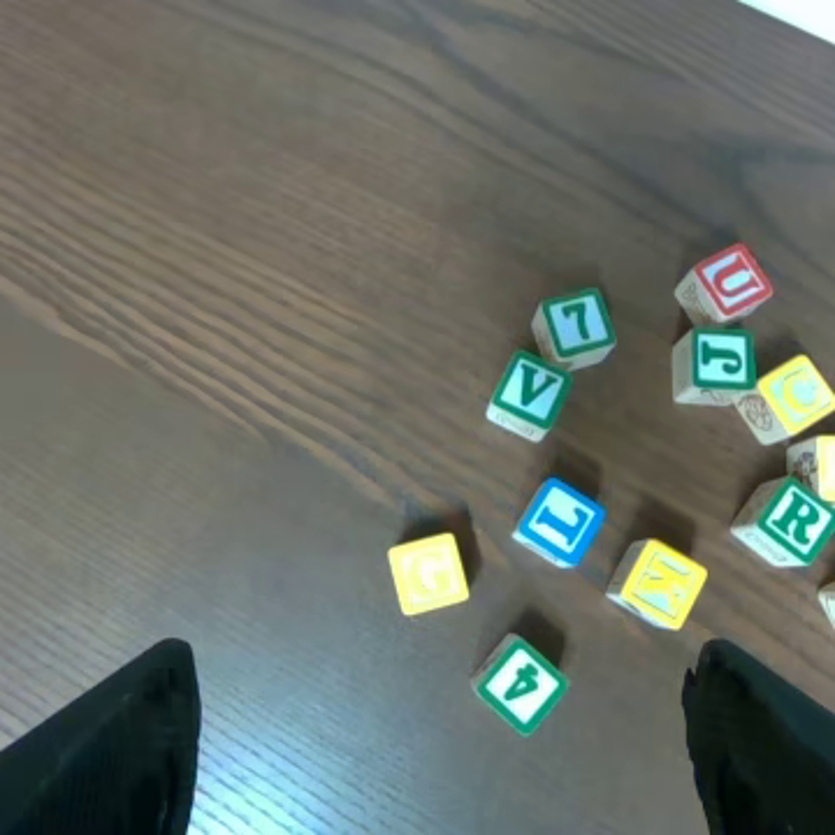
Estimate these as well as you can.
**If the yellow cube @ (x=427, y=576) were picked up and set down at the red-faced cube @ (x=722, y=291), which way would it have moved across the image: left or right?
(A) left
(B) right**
B

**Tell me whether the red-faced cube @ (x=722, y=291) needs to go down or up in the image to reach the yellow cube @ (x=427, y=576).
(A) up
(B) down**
B

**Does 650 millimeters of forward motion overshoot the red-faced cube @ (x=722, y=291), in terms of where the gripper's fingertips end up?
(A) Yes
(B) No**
A

